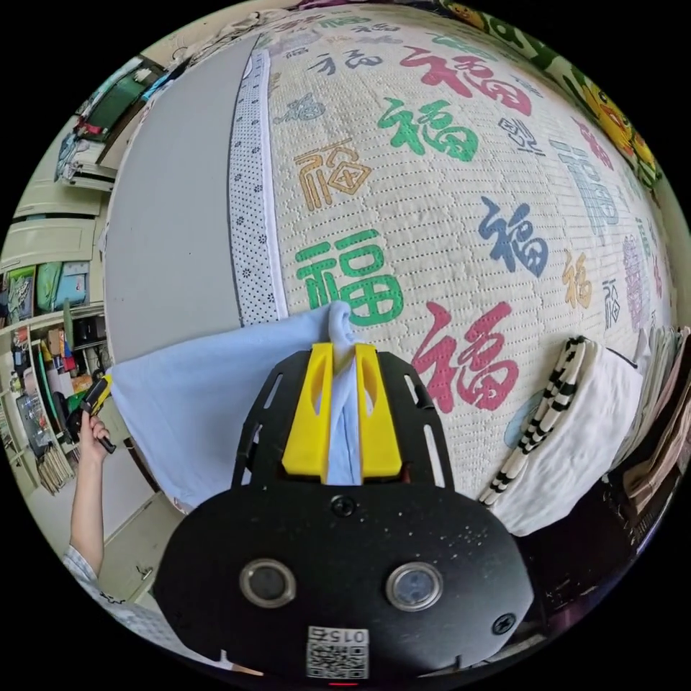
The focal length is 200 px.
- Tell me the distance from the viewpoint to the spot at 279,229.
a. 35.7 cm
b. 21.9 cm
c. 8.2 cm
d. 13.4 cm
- b.
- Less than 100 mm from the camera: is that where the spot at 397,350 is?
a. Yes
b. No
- b.
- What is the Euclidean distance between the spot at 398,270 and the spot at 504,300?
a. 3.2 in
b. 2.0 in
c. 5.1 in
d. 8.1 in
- c.
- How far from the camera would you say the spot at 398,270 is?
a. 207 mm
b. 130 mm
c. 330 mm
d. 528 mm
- a.
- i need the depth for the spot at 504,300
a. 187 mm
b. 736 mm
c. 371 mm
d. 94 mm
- a.
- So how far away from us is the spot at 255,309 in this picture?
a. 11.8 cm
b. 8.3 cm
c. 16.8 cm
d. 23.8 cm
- d.
